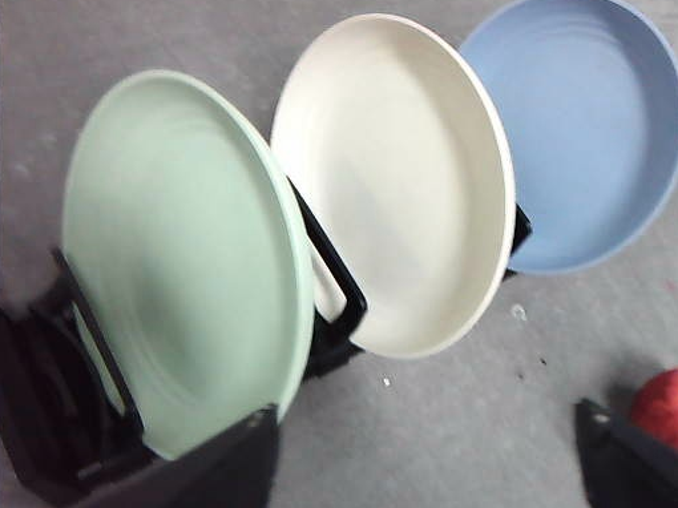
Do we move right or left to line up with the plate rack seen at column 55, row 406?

left

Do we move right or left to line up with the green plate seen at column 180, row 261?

left

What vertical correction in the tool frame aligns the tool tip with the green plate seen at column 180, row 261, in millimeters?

down 28

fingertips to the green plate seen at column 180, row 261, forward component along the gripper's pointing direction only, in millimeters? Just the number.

223

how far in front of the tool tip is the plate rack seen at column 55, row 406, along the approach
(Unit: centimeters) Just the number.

19.4

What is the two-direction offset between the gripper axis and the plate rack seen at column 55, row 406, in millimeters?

left 211, down 105

